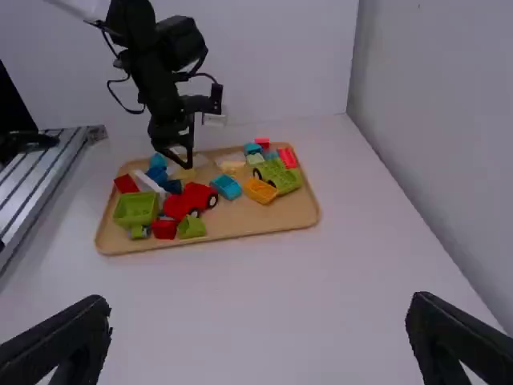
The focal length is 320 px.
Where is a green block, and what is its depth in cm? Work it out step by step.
Pixel: (191, 228)
Edges: (177, 229), (204, 224)
Apparent size = sqrt((204 - 177)^2 + (229 - 224)^2) = 27 px
Actual size: about 4.6 cm
Distance = focal length * actual size / apparent size = 320 * 4.6 / 27 = 54.5 cm
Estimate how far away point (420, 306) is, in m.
0.088
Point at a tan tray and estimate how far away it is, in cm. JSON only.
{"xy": [241, 216], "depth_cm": 55.0}
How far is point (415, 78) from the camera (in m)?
0.549
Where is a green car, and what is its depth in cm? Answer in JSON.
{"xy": [271, 172], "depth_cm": 60.8}
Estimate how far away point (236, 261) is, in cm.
48.0
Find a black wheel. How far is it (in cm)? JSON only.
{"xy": [212, 200], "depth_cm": 56.8}
